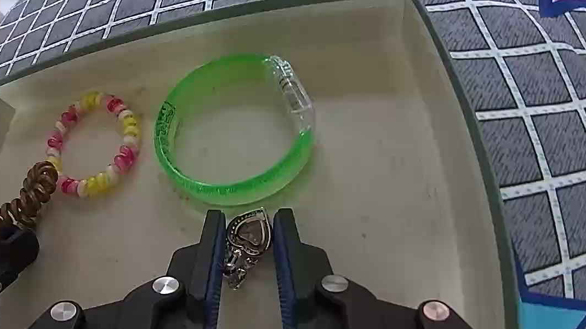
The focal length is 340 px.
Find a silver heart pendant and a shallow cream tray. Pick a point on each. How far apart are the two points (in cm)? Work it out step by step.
Silver heart pendant: pixel (247, 240), depth ≈ 12.5 cm
Shallow cream tray: pixel (447, 103), depth ≈ 11.6 cm
Offset in the image plane ≈ 9.5 cm
Depth offset = 12.5 − 11.6 = 0.9 cm
Distance = √(offset in the image plane² + depth offset²) = √(9.5² + 0.9²) = 9.5 cm
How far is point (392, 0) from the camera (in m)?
0.140
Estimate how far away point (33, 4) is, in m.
0.326
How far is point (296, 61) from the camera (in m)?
0.164
